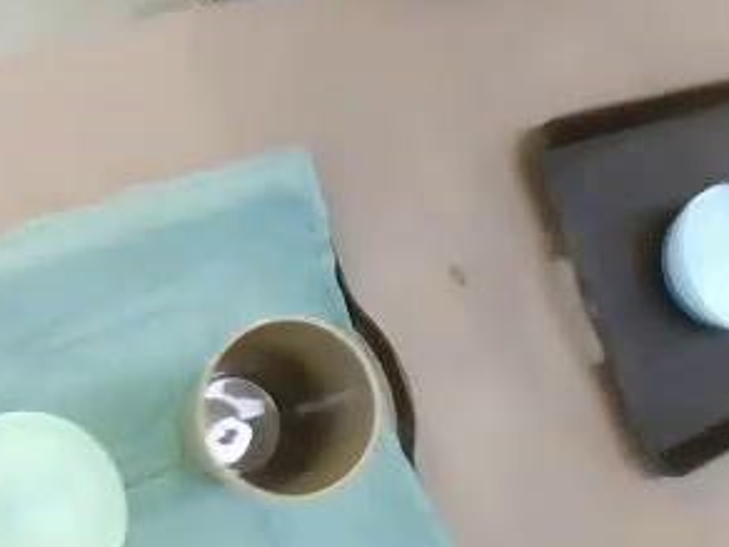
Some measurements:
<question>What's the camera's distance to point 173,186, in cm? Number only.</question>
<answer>57.6</answer>
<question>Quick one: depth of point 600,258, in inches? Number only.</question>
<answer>26.7</answer>
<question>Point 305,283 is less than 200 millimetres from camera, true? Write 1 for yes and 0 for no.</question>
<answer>0</answer>
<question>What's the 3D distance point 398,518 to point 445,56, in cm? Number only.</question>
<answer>34.5</answer>
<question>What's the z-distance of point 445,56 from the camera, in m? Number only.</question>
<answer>0.679</answer>
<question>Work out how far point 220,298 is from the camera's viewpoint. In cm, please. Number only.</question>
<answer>57.5</answer>
